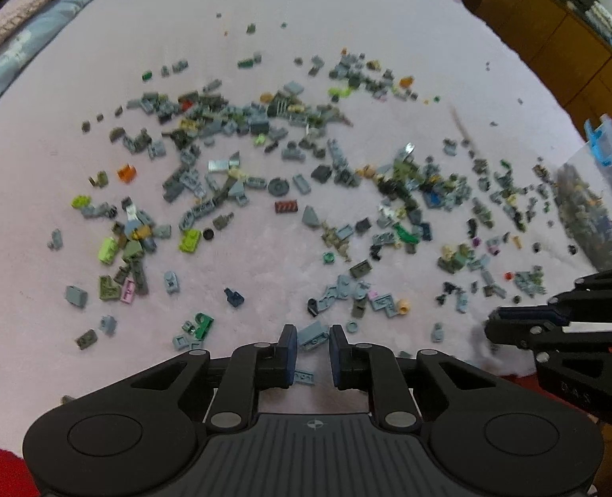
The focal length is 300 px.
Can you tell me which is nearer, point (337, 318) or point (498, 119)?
point (337, 318)

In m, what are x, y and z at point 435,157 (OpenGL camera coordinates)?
(0.134, 0.096, -0.277)

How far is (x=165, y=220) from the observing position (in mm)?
199

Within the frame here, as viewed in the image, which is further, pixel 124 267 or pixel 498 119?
pixel 498 119

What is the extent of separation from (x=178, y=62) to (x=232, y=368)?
0.335 metres

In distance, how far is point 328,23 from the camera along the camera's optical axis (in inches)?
14.71

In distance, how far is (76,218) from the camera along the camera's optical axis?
18.5 cm

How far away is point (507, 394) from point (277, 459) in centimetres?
6.0

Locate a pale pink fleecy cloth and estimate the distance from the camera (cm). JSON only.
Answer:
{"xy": [269, 267], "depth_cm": 19.8}

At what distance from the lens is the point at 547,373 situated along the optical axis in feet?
0.335

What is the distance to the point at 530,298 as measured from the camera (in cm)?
23.4

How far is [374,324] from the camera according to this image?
196 millimetres

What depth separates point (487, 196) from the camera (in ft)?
0.895

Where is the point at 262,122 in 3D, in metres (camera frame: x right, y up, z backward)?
(-0.039, 0.113, -0.246)

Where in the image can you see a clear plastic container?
(586,212)

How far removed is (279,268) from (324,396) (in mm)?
90

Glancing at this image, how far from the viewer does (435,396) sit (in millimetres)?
69

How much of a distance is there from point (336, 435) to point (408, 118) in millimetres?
323

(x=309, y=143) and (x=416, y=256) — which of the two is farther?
(x=309, y=143)
